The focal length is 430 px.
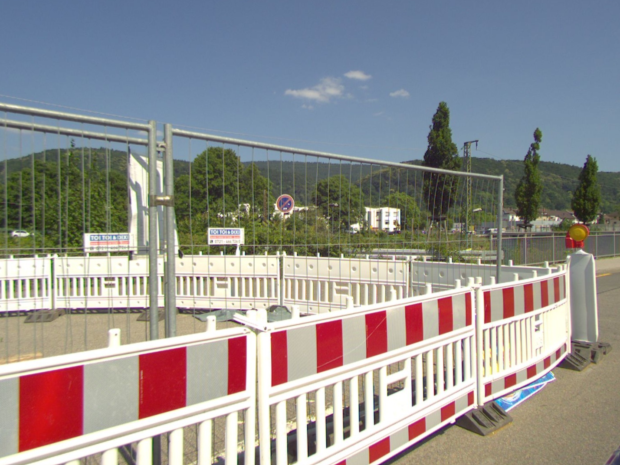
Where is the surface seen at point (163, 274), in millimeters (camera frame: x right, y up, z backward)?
(-2699, -736, -7853)

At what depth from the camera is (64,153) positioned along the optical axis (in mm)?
13671

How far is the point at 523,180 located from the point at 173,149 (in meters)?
22.1

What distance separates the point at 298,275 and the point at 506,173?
385cm

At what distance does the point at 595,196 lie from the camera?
24.9 m

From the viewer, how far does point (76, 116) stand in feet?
6.42

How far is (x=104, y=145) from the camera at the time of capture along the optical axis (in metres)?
2.12

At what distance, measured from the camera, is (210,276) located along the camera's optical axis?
7.64 m

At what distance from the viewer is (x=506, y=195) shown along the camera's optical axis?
432 centimetres

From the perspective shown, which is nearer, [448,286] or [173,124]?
[173,124]

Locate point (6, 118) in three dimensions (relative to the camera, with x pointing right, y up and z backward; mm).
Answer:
(-1397, 507, -1928)

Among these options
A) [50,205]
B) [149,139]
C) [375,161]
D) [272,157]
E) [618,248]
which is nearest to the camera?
[149,139]

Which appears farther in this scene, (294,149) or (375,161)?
(375,161)

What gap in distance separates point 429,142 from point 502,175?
12.8 metres

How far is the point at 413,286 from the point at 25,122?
5517 millimetres

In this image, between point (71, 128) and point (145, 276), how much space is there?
6.18 metres

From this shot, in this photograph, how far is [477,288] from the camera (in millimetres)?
5864

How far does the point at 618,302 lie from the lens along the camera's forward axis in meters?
8.99

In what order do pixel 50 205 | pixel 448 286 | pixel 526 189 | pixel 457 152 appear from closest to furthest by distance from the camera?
pixel 448 286, pixel 50 205, pixel 457 152, pixel 526 189

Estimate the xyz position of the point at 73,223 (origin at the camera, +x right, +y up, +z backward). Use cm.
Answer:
(-772, 29, -1385)

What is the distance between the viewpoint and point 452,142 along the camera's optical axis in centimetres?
1640

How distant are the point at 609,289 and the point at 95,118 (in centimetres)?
1255

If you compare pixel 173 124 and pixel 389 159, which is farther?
pixel 389 159
